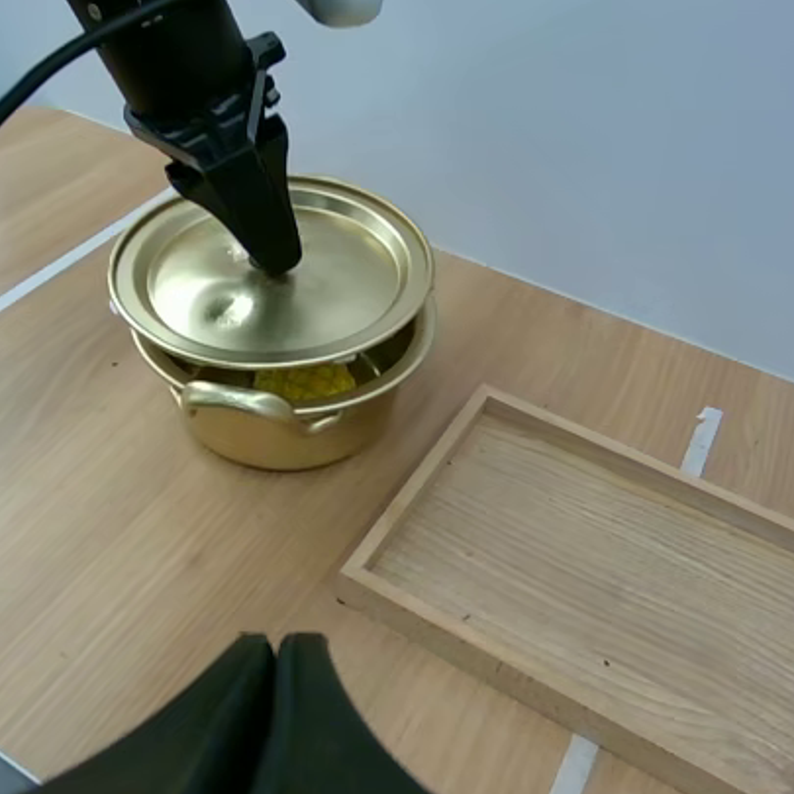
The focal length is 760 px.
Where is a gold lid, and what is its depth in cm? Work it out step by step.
Pixel: (189, 289)
Edge pixels: (115, 304), (428, 248)
Size in pixels = √((428 − 115)² + (304 − 248)²) = 318 px
Actual size ≈ 16.6 cm
Distance from the camera = focal length × actual size / size in pixels = 760 × 16.6 / 318 = 39.7 cm
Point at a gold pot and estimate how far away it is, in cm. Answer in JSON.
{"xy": [318, 424], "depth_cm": 37.8}
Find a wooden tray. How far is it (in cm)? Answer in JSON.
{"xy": [755, 659], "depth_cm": 35.8}
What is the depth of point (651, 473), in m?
0.418
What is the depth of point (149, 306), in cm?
37.6
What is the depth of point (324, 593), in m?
0.378
